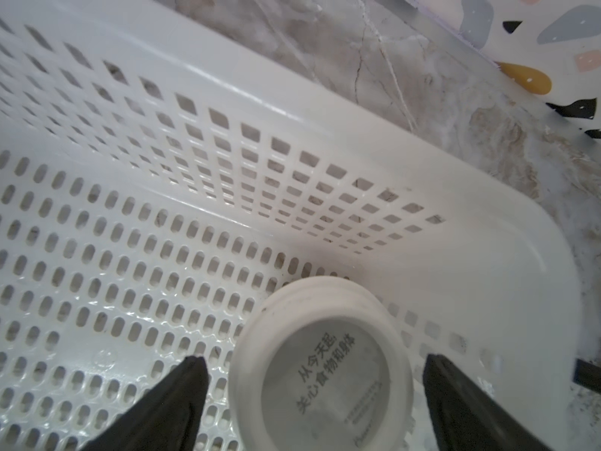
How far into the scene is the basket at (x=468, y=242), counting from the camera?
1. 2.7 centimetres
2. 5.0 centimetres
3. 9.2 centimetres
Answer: 3. 9.2 centimetres
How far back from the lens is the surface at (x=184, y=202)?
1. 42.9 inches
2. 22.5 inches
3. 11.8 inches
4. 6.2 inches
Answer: 4. 6.2 inches
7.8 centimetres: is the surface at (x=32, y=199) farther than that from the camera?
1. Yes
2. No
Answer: 1. Yes
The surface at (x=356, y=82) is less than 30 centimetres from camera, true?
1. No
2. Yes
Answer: 2. Yes
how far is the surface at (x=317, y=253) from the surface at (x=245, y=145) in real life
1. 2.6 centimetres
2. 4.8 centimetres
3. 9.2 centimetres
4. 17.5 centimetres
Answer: 3. 9.2 centimetres
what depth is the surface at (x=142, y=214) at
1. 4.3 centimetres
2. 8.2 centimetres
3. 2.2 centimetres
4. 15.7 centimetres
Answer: 4. 15.7 centimetres
